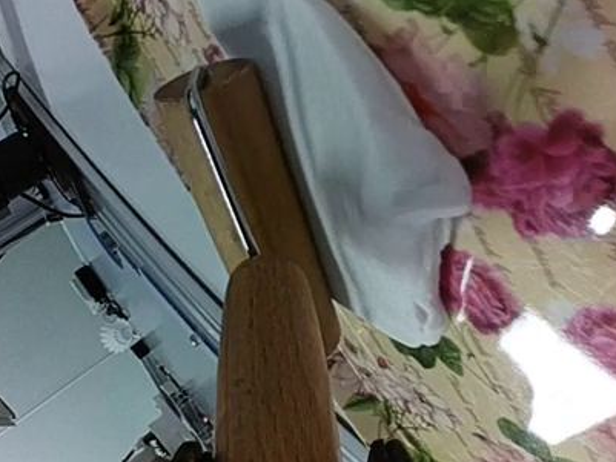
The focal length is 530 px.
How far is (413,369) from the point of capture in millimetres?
195

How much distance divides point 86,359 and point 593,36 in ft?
5.83

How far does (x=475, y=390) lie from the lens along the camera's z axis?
0.17 m

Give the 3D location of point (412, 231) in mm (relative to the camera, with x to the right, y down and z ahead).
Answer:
(26, 0, 130)

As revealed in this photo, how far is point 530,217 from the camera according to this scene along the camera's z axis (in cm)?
10.8

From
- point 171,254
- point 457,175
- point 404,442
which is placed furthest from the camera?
point 171,254

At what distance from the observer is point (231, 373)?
11.1 cm

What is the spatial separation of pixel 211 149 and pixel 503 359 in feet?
0.34

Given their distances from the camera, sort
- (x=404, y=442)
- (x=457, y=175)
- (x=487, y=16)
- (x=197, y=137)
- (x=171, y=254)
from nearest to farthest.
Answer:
1. (x=487, y=16)
2. (x=457, y=175)
3. (x=197, y=137)
4. (x=404, y=442)
5. (x=171, y=254)

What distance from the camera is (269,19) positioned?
0.13m

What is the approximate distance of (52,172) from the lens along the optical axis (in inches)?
19.37

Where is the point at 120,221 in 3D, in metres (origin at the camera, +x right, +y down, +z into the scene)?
(-0.164, -0.007, 0.445)

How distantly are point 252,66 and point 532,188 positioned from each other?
0.265 ft

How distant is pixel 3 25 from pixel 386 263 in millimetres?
492

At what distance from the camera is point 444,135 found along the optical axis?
114mm

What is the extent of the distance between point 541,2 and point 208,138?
88 millimetres

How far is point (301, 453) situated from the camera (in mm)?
91

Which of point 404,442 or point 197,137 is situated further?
point 404,442

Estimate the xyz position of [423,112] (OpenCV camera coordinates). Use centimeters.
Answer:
(2.6, -2.6, 11.5)

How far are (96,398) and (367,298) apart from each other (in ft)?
5.96

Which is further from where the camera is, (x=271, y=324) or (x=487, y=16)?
(x=271, y=324)

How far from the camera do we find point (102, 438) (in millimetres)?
1837

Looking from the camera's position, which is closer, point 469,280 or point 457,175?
point 457,175
